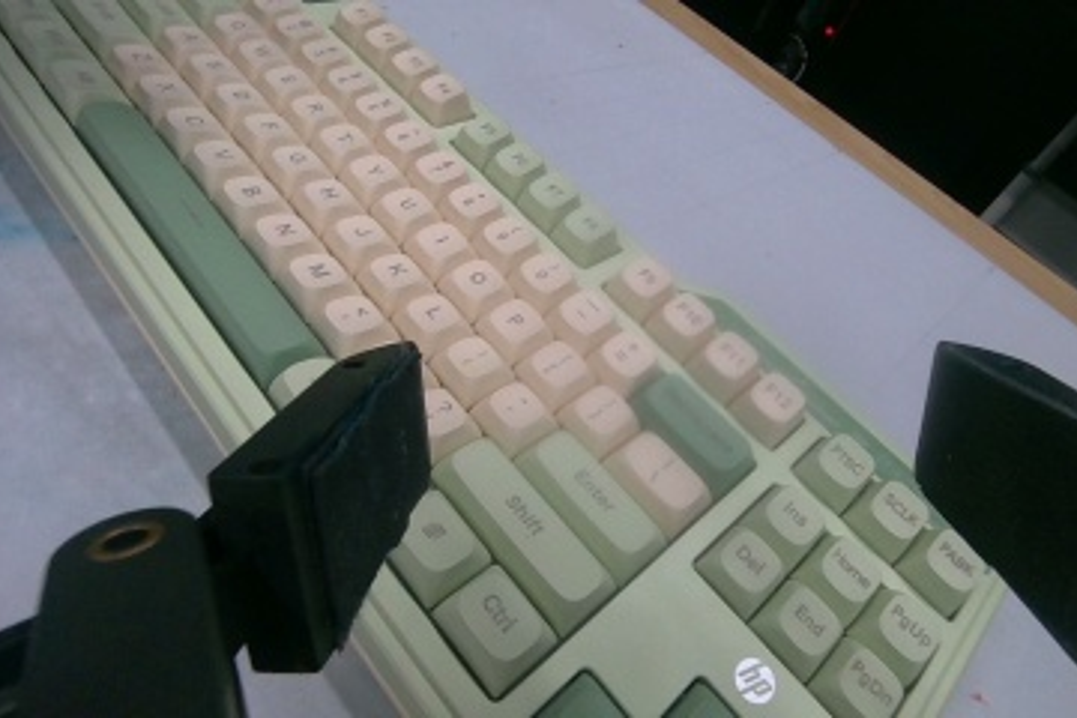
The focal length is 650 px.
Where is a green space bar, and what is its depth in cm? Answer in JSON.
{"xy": [270, 339], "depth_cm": 16.4}
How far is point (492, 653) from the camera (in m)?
0.132
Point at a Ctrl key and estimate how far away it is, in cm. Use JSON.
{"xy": [492, 623], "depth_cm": 13.6}
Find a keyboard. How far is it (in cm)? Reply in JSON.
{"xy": [680, 554], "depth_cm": 16.5}
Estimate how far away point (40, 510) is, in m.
0.148
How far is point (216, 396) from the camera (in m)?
0.159
